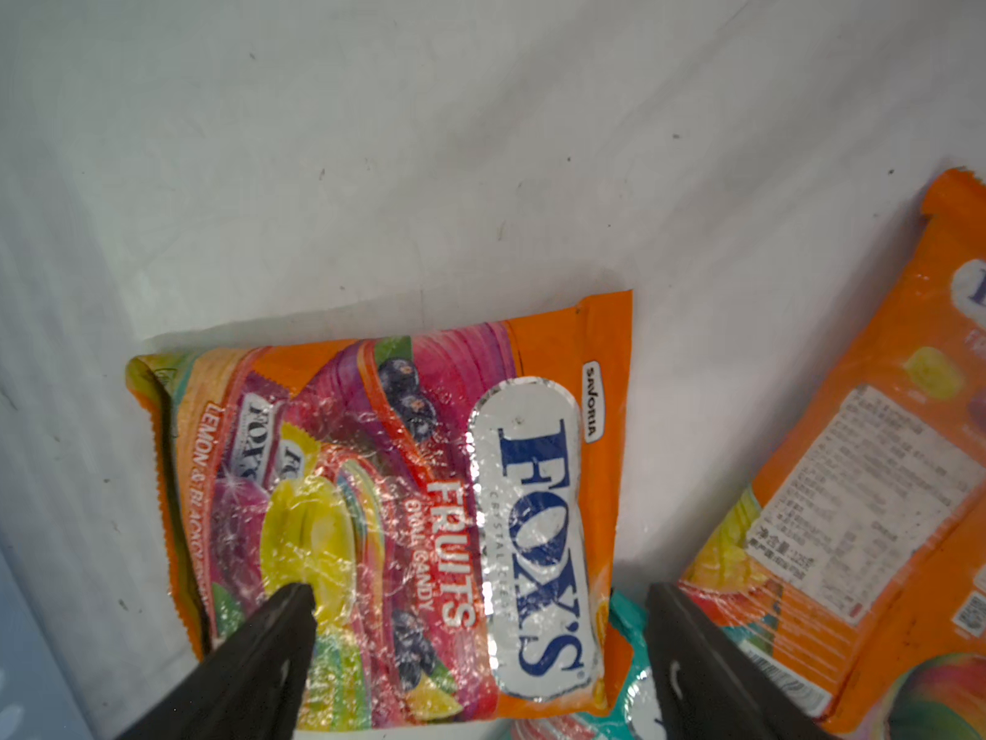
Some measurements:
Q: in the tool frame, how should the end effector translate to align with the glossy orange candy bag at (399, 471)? left: 2.6cm, then up: 0.5cm
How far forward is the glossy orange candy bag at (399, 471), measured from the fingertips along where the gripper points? 3.9cm
